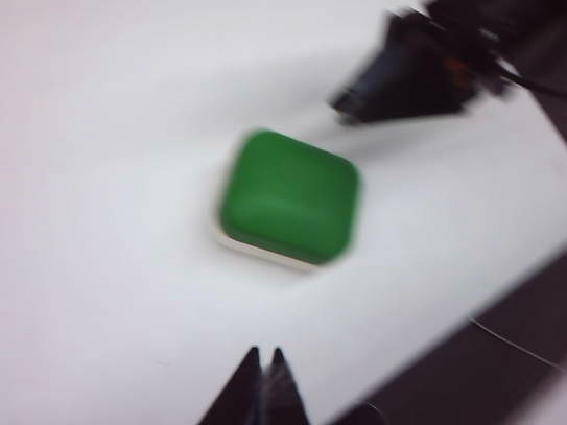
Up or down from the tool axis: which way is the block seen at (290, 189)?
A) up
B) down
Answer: B)
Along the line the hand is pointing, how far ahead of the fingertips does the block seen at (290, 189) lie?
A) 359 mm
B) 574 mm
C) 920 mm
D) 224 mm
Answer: D)
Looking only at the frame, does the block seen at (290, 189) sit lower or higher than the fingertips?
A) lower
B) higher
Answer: B)
